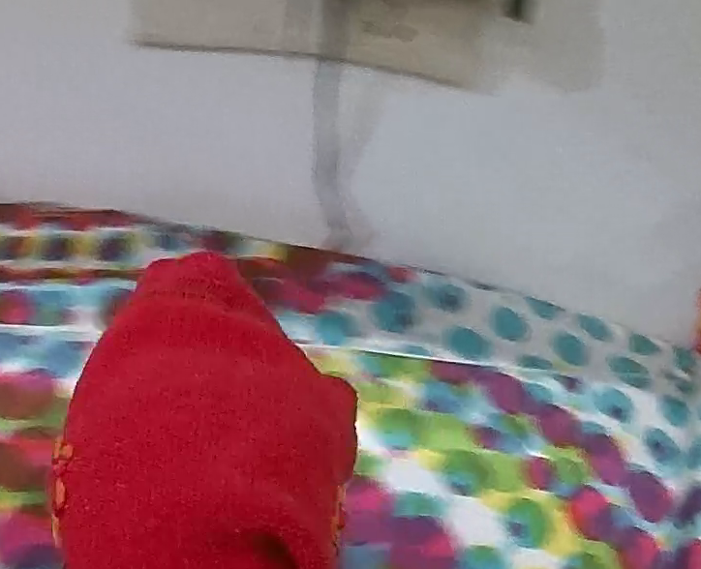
Q: Which lies at the greater depth: point x=663, y=404 or the rolled red sock at x=200, y=494?
A: point x=663, y=404
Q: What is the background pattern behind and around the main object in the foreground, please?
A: Colourful dots
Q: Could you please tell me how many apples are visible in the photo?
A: There are no apples visible in the photo.
Q: Please tell me the depth of point x=277, y=354 as seen from the camera. Measure in cm.
A: 11
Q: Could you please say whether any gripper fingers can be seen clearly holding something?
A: No gripper fingers can be clearly seen holding anything.
